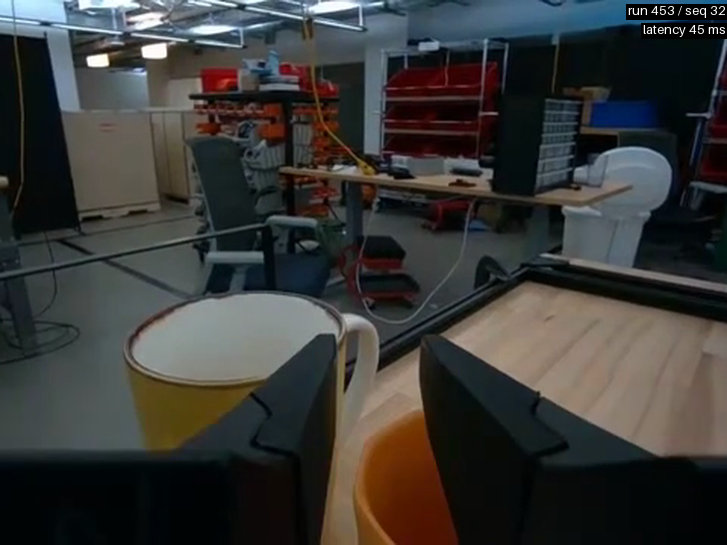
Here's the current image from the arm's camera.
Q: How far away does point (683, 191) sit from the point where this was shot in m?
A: around 3.13 m
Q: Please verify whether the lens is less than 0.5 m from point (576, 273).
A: no
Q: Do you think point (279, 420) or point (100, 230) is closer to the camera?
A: point (279, 420)
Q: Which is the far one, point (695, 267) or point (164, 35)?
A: point (164, 35)
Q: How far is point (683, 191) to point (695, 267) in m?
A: around 0.52 m
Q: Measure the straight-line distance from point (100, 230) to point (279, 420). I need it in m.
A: around 4.77 m
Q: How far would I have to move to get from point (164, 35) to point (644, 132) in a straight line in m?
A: around 4.38 m
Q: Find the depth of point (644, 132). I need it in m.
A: around 3.04 m
